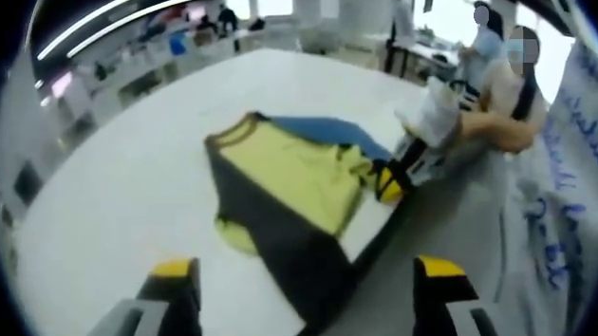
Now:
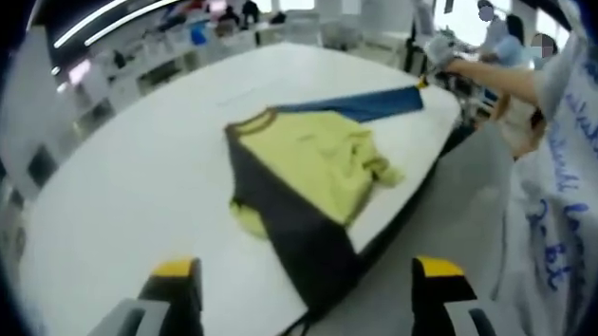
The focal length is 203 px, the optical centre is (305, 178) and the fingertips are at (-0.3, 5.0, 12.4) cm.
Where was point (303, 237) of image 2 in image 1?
[293, 250]
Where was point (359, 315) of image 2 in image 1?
[358, 326]
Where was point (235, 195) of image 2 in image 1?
[220, 211]
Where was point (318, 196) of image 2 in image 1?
[305, 207]
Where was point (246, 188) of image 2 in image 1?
[230, 203]
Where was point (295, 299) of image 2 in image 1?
[291, 315]
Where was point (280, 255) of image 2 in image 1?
[272, 271]
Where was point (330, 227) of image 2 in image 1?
[321, 238]
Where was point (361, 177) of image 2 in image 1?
[348, 183]
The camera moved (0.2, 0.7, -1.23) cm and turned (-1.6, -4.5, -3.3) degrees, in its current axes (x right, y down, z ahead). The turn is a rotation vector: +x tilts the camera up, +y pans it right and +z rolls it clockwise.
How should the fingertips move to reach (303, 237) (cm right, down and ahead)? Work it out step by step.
Same point in image 1: (293, 250)
Lens distortion: small
Without the rotation = (293, 250) rotated by (1.6, 4.5, 3.3) degrees = (305, 243)
Disparity in y = 243 − 237 = 6 px, too small to triangulate
Depth by eye ≈ 26.1 cm
Right of the camera ≈ -0.3 cm
Down from the camera ≈ 7.9 cm
Offset = (right, down, depth) − fingertips = (-0.3, 7.9, 26.1) − (-0.3, 5.0, 12.4) = (0.0, 2.9, 13.7) cm
Between the fingers? no
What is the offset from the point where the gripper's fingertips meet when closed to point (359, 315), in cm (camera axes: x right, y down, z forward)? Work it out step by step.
Same point in image 1: (358, 326)
Lens distortion: too large to triangulate
Depth by eye ≈ 20.7 cm
Right of the camera ≈ 6.8 cm
Down from the camera ≈ 17.5 cm
Offset = (right, down, depth) − fingertips = (6.8, 17.5, 20.7) − (-0.3, 5.0, 12.4) = (7.1, 12.5, 8.3) cm
Between the fingers? no
